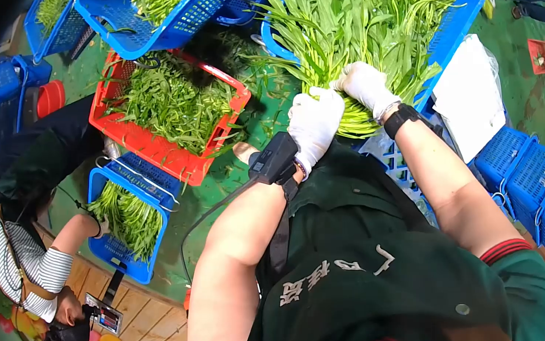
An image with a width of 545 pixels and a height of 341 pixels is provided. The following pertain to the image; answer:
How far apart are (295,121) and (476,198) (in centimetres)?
27.9

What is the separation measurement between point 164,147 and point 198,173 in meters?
0.24

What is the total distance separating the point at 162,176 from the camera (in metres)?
1.03

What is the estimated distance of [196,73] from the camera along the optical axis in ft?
2.81

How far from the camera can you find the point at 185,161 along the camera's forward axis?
93.4 centimetres

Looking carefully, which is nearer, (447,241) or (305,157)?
(447,241)

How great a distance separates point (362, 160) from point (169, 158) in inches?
30.18

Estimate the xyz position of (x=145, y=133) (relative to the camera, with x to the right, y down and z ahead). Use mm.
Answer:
(-595, -184, 931)

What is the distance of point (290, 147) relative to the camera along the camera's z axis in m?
0.28

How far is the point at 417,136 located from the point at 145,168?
1.09m

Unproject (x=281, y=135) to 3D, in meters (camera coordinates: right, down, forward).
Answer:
(0.010, -0.043, 0.279)

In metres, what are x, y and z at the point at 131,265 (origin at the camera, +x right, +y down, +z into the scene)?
(-0.879, 0.525, 1.092)

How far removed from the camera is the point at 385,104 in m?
0.30

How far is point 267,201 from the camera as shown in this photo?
11.02 inches

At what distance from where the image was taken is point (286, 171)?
28.2 centimetres

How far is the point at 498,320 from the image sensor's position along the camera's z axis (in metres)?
0.07

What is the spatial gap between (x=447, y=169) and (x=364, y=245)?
0.17 meters

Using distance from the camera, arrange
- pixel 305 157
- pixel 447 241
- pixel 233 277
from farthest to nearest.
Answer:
pixel 305 157 > pixel 233 277 > pixel 447 241

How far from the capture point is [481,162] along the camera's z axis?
2.883ft

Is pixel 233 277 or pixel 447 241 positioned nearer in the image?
pixel 447 241

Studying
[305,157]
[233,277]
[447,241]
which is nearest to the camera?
[447,241]

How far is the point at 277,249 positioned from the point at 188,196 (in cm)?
107.4
